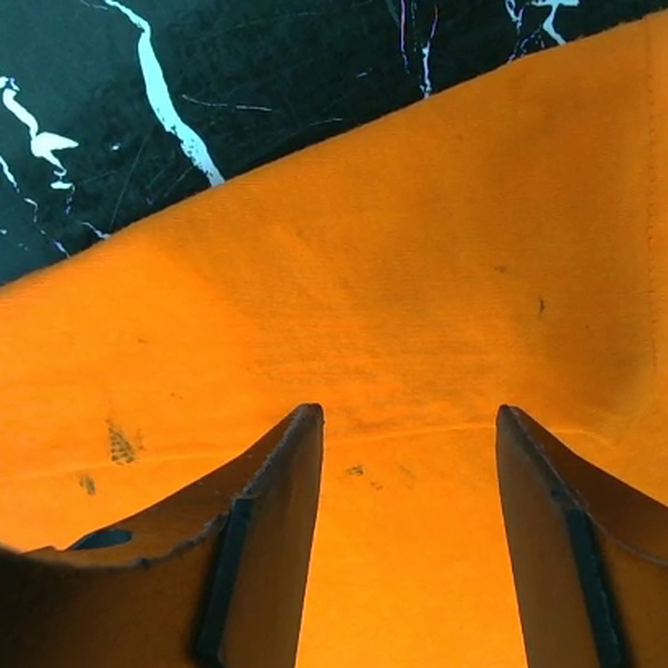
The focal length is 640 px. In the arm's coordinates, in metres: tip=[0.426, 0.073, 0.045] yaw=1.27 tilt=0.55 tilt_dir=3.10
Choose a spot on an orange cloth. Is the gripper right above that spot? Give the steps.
Orange cloth: at (615, 238)
Going straight down, the gripper lands at: (425, 372)
Gap right in the picture ≈ 0.046 m
Gap up in the picture ≈ 0.040 m
Picture right, in the arm's axes = (cos(yaw), sin(yaw)) = (cos(1.27), sin(1.27)) = (0.296, 0.955)
Picture up, in the arm's axes = (-sin(yaw), cos(yaw)) = (-0.955, 0.296)
Move = gap right × picture right + gap up × picture up = 0.046 × (0.296, 0.955) + 0.040 × (-0.955, 0.296) = (-0.025, 0.056) m
Target = tip + move = (0.426, 0.073) + (-0.025, 0.056) = (0.401, 0.129) m
Distance to move = √((-0.025)² + 0.056²) = 0.061 m
Lined up (within 0.02 m)? 0.061 ≥ 0.02, so no
